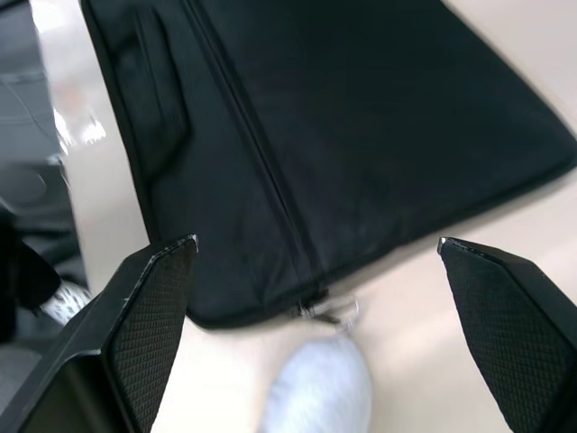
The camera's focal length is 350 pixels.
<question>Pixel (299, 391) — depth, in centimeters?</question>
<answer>18.4 cm</answer>
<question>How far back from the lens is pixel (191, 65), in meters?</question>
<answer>0.280 m</answer>
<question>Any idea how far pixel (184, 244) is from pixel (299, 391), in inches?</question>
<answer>5.1 in</answer>
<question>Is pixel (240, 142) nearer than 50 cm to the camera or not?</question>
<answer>Yep</answer>
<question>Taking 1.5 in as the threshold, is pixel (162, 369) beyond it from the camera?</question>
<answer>Yep</answer>
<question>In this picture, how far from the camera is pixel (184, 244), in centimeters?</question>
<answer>9.4 cm</answer>
